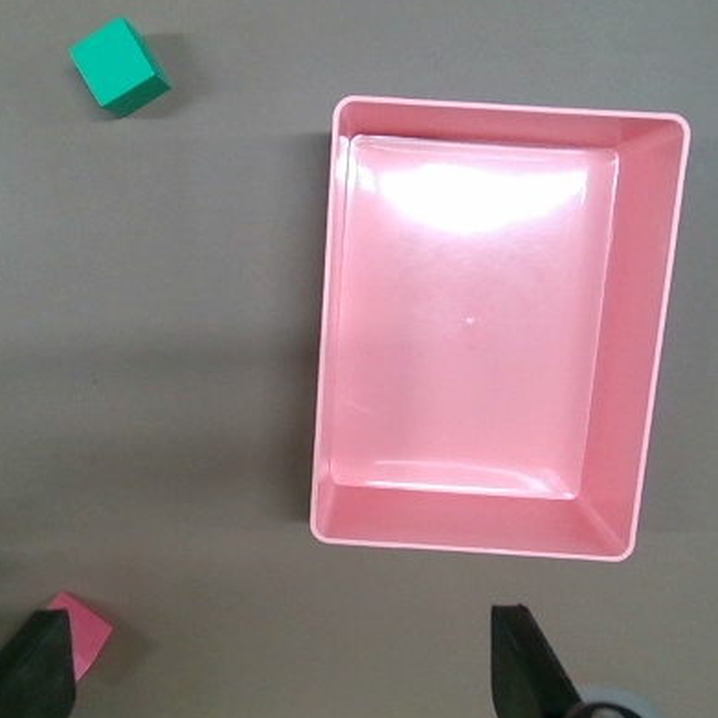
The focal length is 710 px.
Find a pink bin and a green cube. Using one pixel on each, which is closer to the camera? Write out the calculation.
Pink bin: pixel (502, 235), depth ≈ 58.9 cm
Green cube: pixel (123, 76), depth ≈ 52.9 cm
Comparison: 52.9 < 58.9
Answer: green cube
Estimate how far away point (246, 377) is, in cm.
61.6
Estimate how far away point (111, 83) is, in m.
0.531
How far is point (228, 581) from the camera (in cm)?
65.0
